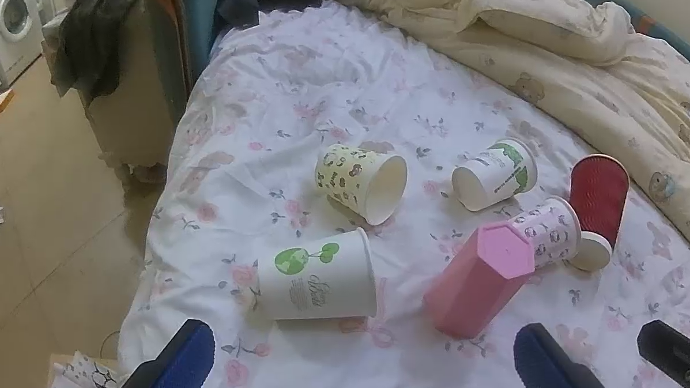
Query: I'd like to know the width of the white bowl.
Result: Not in this picture
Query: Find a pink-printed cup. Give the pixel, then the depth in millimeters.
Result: (551, 231), 307 mm
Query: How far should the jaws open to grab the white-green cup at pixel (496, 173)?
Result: 58 mm
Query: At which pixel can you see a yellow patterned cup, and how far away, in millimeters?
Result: (361, 181), 313 mm
